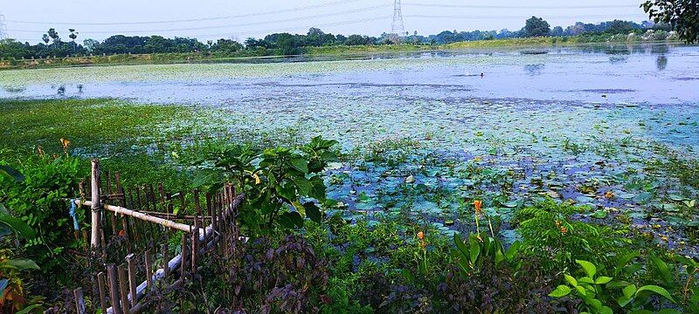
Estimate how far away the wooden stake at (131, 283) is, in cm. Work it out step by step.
Opposite edges: (130, 253), (133, 306)
True span ≈ 20.7 cm
Span in pixels = √((133 − 130)² + (306 − 253)²) = 53 px
Focal length ≈ 510 px
Distance = focal length × true span / span in pixels = 510 × 20.7 / 53 = 199.2 cm
